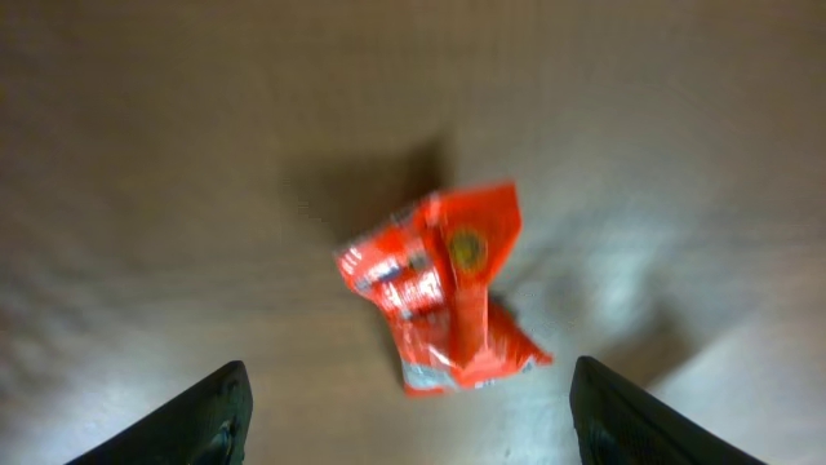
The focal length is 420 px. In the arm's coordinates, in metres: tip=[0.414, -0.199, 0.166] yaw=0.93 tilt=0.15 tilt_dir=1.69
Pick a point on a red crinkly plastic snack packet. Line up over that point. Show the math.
Red crinkly plastic snack packet: pixel (422, 265)
Going straight down, the gripper lands at: (382, 191)
Error right in the image ≈ 0.019 m
Error up in the image ≈ -0.028 m
Image right, in the arm's axes = (cos(yaw), sin(yaw)) = (cos(0.93), sin(0.93)) = (0.598, 0.802)
Image up, in the arm's axes = (-sin(yaw), cos(yaw)) = (-0.802, 0.598)
Move = error right × image right + error up × image up = 0.019 × (0.598, 0.802) + (-0.028) × (-0.802, 0.598) = (0.034, -0.002) m
Goal = tip + move = (0.414, -0.199) + (0.034, -0.002) = (0.448, -0.201) m
Length of the move = √(0.034² + (-0.002)²) = 0.034 m
Already lined up (within 0.02 m)? 0.034 ≥ 0.02, so no
